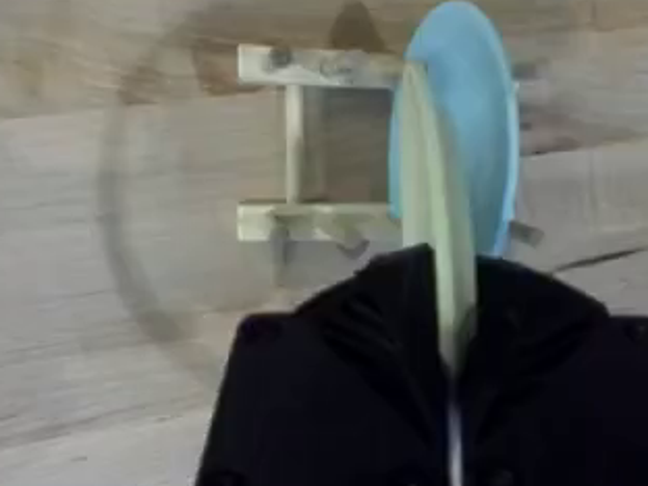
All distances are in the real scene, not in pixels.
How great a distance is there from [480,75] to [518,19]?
120mm

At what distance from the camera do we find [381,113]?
1.139ft

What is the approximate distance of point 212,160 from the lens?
344 millimetres

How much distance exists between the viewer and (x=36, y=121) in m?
0.33

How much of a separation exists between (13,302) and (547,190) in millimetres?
244

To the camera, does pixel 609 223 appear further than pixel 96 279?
Yes

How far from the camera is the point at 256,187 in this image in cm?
34.8

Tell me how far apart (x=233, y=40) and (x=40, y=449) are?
195 millimetres

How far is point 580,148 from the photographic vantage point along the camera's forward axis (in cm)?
36.5

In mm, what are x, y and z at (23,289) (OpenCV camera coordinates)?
(-123, 19, 342)

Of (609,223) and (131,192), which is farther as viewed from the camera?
(609,223)

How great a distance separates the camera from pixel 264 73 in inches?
12.77

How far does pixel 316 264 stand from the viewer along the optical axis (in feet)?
1.17

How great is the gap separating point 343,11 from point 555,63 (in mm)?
106

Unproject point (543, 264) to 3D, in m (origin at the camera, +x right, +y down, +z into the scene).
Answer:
(0.110, 0.011, 0.371)

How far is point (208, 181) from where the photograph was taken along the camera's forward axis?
1.132 ft

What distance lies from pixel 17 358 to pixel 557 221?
0.825ft

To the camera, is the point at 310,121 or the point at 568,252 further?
the point at 568,252

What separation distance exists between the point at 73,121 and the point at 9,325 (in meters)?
0.09

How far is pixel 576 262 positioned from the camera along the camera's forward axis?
1.226 ft

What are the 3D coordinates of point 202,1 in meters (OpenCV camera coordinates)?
(-0.051, -0.104, 0.334)
